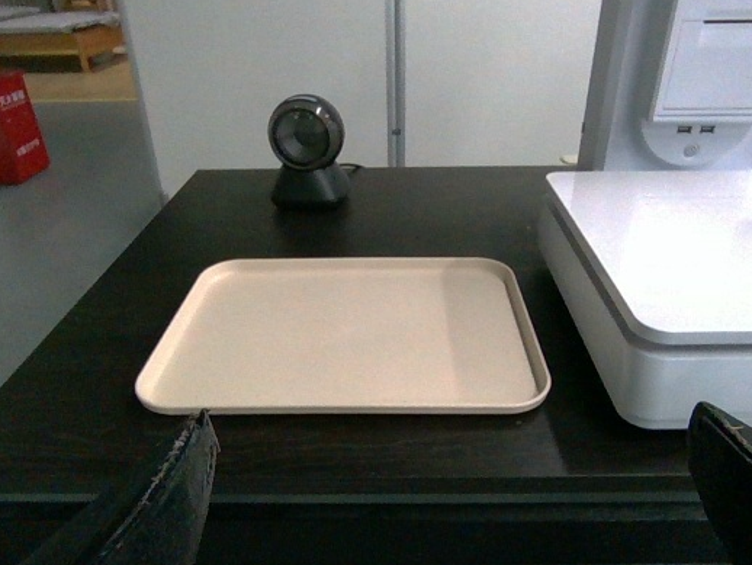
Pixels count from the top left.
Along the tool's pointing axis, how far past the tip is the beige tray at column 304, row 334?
34.0 centimeters
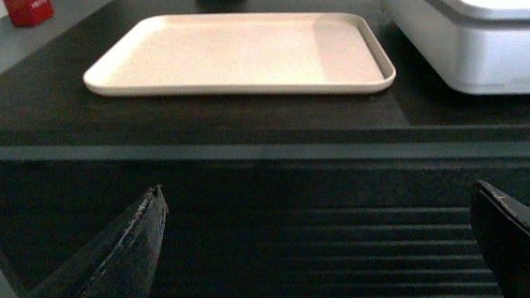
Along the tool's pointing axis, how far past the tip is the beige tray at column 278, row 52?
34.4 centimeters
